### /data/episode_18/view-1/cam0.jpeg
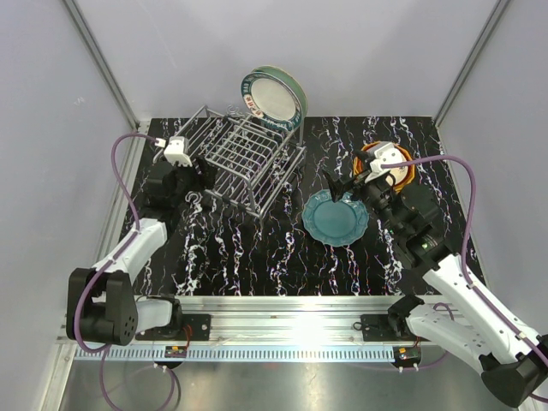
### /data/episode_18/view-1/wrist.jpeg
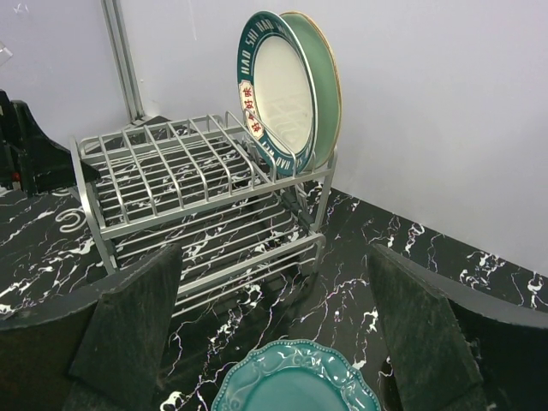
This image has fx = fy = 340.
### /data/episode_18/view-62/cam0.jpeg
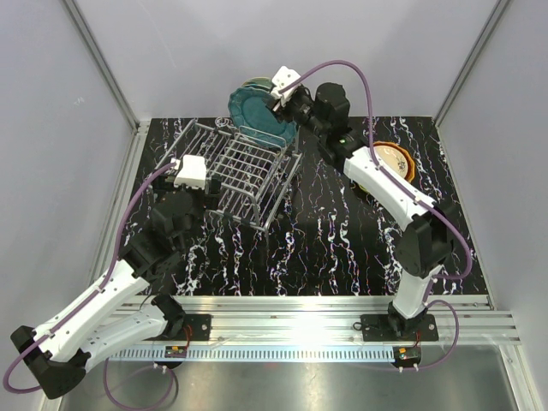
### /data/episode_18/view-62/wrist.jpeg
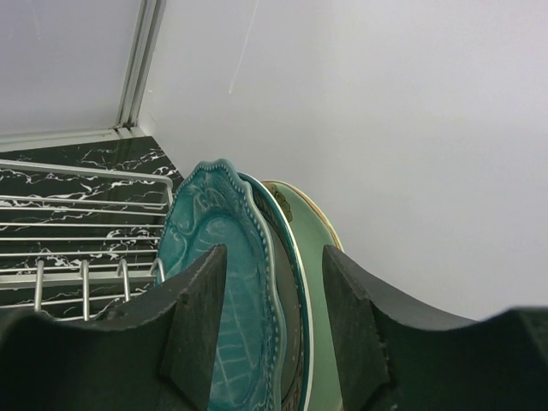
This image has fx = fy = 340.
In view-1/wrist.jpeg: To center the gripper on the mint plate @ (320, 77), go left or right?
Right.
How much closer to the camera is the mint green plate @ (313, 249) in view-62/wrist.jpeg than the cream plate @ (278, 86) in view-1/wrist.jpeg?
23.3 cm.
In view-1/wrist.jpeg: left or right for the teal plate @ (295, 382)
Right.
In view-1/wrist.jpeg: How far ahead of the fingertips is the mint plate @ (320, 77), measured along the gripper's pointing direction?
25.4 cm.
